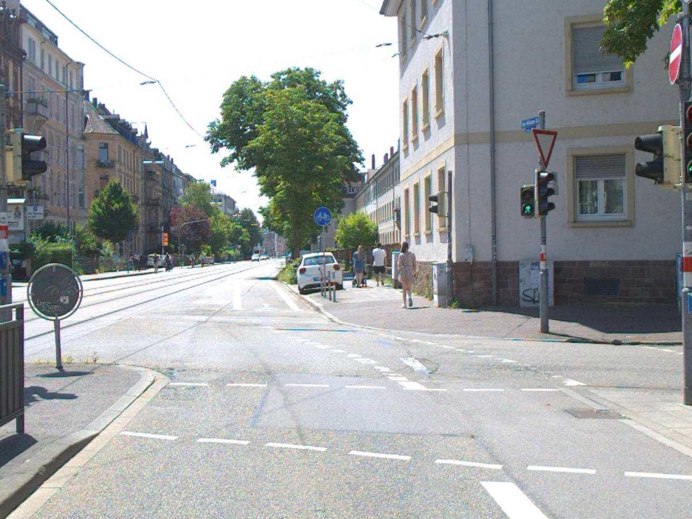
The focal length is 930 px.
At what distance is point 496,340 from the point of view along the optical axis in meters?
17.0

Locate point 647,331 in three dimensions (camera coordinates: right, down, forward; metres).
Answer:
(5.68, 1.29, 17.89)

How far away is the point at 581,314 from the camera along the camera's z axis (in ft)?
67.7

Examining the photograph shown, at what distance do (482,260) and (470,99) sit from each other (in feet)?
12.5

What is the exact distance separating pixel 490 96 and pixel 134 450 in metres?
17.4

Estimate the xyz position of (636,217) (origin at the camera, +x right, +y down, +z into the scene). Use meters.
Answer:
(6.79, -0.93, 22.09)

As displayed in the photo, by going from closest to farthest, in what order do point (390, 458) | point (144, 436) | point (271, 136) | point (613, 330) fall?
point (390, 458), point (144, 436), point (613, 330), point (271, 136)

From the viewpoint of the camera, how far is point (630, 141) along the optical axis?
22114 millimetres

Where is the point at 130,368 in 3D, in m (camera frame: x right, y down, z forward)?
(-2.75, 1.33, 11.78)

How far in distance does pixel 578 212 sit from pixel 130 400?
607 inches

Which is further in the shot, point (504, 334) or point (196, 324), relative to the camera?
point (196, 324)

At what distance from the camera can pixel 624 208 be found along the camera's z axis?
22.3 meters

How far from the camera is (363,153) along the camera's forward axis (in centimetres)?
6318

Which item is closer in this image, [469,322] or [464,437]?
[464,437]

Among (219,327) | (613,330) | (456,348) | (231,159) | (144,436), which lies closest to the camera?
(144,436)

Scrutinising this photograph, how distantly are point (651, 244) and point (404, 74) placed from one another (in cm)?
1385

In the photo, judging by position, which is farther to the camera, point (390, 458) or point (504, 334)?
point (504, 334)

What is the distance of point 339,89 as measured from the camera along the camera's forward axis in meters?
63.2

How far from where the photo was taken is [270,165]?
170ft

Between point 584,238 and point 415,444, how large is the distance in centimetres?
1566

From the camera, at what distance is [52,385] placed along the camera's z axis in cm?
1040

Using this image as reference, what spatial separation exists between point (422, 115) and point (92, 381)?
778 inches

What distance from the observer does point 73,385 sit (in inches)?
410
